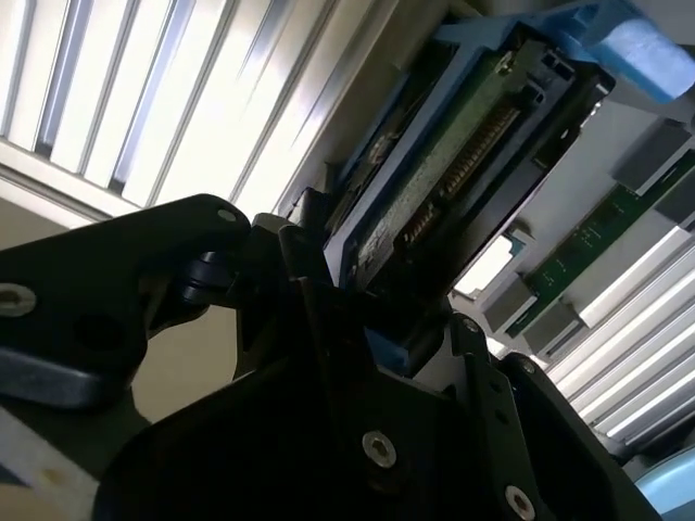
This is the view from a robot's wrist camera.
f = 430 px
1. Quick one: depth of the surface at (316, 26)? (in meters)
About 0.201 m
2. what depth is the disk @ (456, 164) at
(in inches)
About 4.2 in
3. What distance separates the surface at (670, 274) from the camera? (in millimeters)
About 277 mm
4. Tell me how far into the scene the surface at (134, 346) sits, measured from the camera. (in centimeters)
About 6.7 cm
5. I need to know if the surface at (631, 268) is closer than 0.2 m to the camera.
No
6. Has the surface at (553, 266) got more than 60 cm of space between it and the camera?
No
